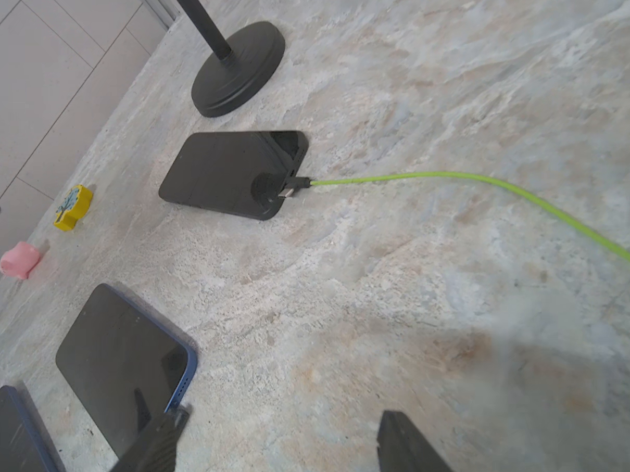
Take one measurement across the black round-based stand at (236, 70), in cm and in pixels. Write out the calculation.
Physical span ≈ 11.1 cm
Edges: (196, 108), (279, 30)
Apparent span = √((279 − 196)² + (108 − 30)²) = 114 px
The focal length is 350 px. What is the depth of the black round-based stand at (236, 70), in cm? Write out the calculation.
Distance from the camera = focal length × physical span ÷ apparent span = 350 × 11.1 ÷ 114 = 34.1 cm
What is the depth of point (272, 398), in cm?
18.2
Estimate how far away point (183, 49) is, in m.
0.523
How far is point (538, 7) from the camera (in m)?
0.208
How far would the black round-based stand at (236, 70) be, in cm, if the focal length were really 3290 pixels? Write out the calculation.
Distance from the camera = focal length × physical span ÷ apparent span = 3290 × 11.1 ÷ 114 = 320.3 cm
